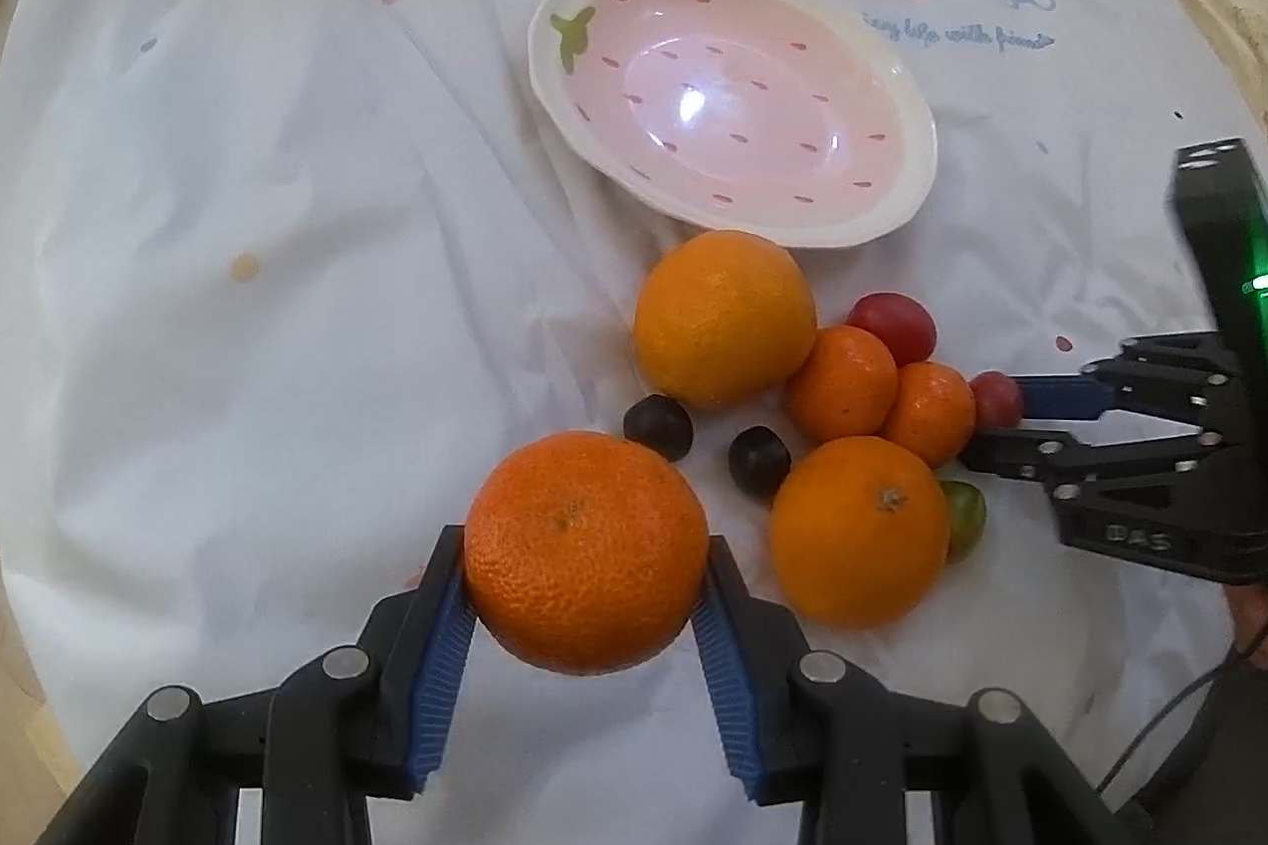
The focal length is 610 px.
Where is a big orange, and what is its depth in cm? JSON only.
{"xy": [586, 544], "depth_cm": 9.6}
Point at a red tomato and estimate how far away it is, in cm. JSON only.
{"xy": [890, 315], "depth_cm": 21.5}
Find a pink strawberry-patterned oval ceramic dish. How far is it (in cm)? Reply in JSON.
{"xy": [703, 82], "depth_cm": 27.1}
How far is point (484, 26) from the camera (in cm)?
25.3
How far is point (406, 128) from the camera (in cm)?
22.6
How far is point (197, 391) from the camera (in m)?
0.176
